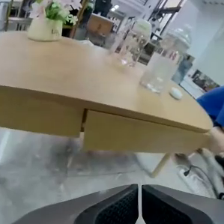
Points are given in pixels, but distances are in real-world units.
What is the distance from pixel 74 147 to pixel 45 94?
0.495 m

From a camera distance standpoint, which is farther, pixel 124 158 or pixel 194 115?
pixel 124 158

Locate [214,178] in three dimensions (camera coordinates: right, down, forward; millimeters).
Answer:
(898, 582, 646)

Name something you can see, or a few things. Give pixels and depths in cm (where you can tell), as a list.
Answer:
- vase [46, 28]
- drawer [135, 135]: 23.2 cm
- coffee table [46, 81]: 18.0 cm

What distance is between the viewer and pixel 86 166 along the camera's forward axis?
1.736 ft

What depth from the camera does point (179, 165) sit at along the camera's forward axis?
2.226 feet

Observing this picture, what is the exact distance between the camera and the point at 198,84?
248.6 centimetres

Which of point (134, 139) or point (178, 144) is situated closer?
point (134, 139)

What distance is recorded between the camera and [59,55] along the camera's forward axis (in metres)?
0.297

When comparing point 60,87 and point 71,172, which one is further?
point 71,172

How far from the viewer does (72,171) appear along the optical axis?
1.606ft

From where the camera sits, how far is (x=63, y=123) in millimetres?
202

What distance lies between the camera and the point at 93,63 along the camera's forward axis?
0.322 metres

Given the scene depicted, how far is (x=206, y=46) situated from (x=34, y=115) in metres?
3.770

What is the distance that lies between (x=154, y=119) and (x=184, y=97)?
1.037 ft

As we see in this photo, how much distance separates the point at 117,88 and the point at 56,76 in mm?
118

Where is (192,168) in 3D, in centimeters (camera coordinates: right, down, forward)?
(62.1, 43.8, 67.5)

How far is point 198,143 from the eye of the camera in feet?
0.975
